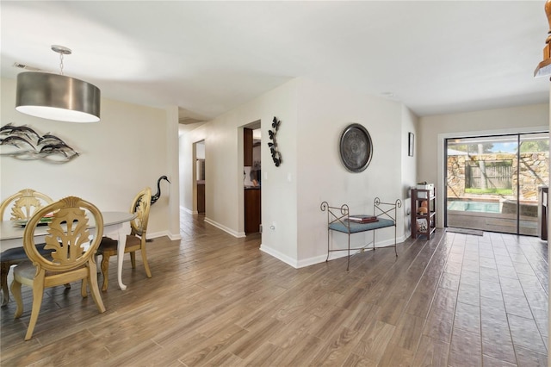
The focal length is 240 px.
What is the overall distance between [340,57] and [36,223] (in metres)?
3.04

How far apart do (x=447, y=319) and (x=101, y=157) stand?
500 centimetres

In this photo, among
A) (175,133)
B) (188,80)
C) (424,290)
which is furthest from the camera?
(175,133)

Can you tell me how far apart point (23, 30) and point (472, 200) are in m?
7.38

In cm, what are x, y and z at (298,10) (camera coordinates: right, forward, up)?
(17, 185, 131)

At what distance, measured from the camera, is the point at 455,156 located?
5.39 meters

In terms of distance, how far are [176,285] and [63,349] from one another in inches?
41.2

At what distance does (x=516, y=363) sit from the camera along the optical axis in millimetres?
1562

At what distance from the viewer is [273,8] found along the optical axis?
1817mm

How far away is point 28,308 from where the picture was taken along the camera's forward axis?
2217mm

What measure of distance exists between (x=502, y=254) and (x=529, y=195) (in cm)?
202

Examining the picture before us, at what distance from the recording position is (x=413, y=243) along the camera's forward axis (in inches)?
168

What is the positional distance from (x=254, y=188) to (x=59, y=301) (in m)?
3.27

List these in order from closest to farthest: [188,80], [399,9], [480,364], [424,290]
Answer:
[480,364] < [399,9] < [424,290] < [188,80]

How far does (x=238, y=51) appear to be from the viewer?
246cm

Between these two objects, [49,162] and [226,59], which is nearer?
[226,59]

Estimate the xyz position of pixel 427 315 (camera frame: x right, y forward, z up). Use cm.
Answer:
(130, 209, -113)

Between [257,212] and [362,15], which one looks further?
[257,212]

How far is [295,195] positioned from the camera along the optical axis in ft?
10.5

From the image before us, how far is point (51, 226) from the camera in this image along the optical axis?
1.85 metres

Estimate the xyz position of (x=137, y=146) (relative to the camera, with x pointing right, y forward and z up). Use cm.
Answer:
(-250, 440, 68)

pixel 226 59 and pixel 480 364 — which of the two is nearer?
pixel 480 364

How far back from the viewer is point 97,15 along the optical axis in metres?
1.93
